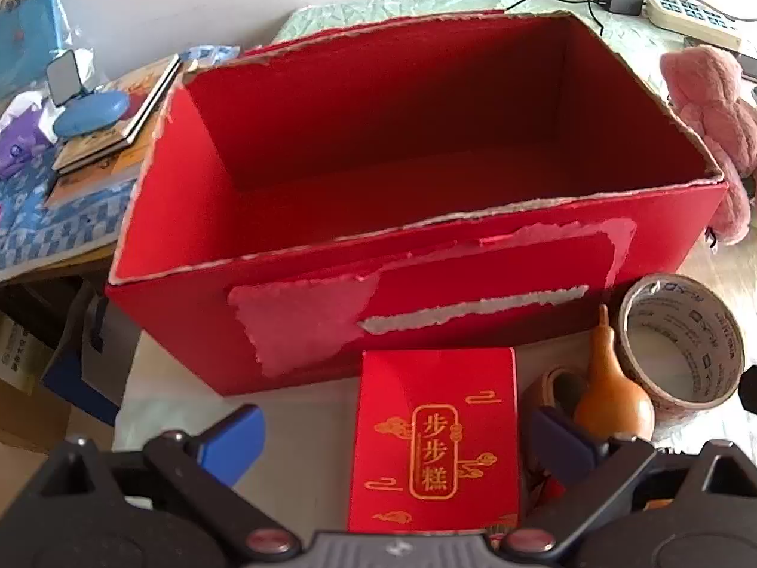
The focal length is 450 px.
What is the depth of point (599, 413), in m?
0.194
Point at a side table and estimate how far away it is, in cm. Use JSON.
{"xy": [30, 239], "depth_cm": 39.3}
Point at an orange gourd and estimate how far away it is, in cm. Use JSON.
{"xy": [613, 394], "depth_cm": 19.0}
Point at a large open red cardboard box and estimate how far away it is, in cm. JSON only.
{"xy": [419, 239], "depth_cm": 16.4}
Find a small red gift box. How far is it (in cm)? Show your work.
Pixel: (437, 443)
Edge pixels: (354, 443), (517, 439)
Span in pixels = √((517 − 354)² + (443 − 439)²) = 163 px
Physical span ≈ 7.7 cm
Distance from the camera = focal length × physical span ÷ span in pixels = 450 × 7.7 ÷ 163 = 21.3 cm
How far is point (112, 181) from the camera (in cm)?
41.3
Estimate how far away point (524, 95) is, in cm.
31.4
